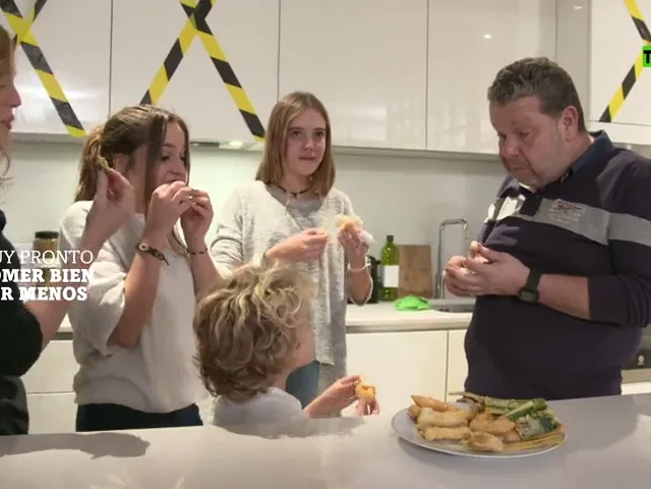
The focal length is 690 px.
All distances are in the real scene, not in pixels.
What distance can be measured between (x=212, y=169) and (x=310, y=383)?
1330 millimetres

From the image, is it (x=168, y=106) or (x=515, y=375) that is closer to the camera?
(x=515, y=375)

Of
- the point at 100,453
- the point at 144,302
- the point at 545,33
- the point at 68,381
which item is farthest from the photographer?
the point at 545,33

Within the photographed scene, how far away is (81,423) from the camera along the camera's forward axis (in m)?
1.34

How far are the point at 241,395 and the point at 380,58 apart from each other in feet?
6.30

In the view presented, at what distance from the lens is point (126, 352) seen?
4.33 ft

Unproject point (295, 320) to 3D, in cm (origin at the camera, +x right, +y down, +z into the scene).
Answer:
(-5, 13, 123)

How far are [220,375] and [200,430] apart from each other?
0.45 feet

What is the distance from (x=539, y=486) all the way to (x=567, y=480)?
46 mm

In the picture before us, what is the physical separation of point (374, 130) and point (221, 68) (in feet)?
2.15

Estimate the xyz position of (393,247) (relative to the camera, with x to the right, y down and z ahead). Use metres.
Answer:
(0.30, 0.01, 3.10)

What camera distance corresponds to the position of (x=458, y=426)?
40.1 inches

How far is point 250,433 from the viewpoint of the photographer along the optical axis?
106 cm

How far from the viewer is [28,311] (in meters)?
1.04

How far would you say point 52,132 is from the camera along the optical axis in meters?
2.44

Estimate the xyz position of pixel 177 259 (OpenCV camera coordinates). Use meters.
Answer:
(-0.31, 0.03, 1.46)

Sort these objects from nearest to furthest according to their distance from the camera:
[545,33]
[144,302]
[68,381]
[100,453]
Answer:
[100,453], [144,302], [68,381], [545,33]

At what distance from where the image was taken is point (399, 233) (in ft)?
10.5

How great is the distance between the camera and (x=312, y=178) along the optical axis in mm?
2072

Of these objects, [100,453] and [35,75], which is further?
[35,75]

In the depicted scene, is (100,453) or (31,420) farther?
(31,420)

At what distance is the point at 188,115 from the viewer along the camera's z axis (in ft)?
8.39

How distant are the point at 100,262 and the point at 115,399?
27cm
